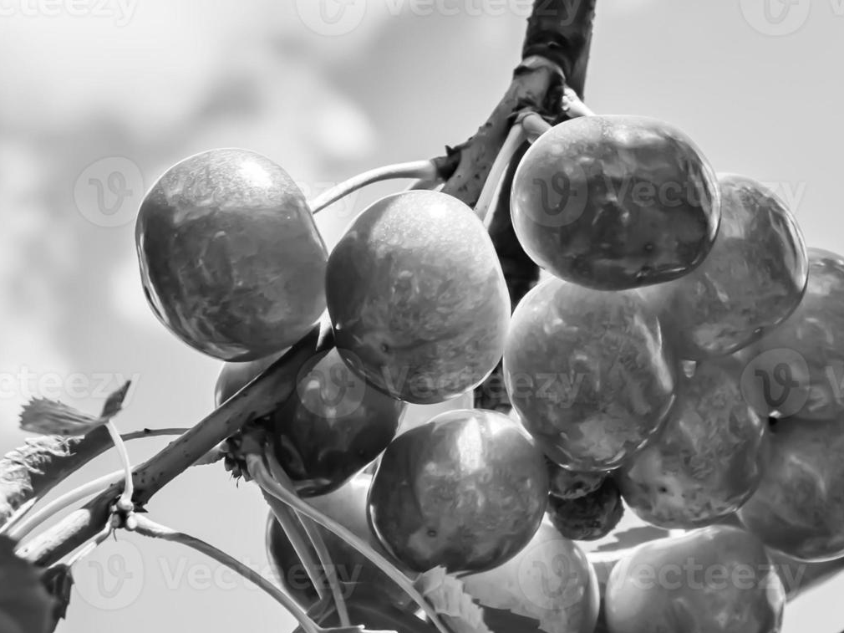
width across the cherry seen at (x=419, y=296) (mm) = 21
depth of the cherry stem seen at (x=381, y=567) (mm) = 160
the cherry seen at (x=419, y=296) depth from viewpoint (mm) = 158
